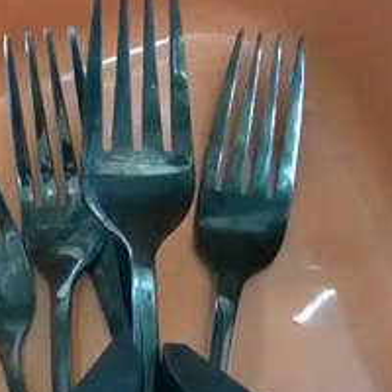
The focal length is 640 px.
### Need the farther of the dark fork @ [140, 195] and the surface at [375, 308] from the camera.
The surface at [375, 308].

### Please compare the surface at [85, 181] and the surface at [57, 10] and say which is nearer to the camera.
The surface at [85, 181].

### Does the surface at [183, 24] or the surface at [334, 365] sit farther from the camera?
The surface at [183, 24].

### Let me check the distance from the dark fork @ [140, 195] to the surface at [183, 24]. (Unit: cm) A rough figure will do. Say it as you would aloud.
Nine centimetres.

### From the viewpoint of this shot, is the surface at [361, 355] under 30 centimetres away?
Yes.

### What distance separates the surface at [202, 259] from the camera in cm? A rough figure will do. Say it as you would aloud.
Eighteen centimetres.

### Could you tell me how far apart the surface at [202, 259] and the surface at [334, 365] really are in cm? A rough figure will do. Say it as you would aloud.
Four centimetres.

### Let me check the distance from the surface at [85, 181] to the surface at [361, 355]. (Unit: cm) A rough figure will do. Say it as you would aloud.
Nine centimetres.

